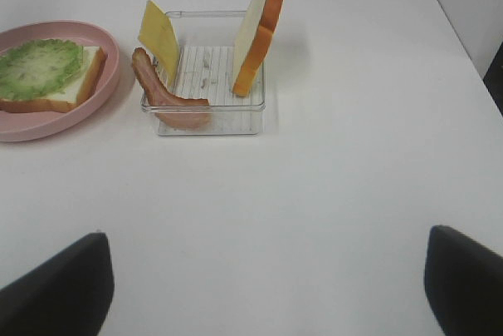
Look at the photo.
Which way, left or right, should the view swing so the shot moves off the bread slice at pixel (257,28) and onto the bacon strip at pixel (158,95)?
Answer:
Left.
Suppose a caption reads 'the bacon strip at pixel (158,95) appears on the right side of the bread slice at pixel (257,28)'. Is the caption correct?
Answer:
No.
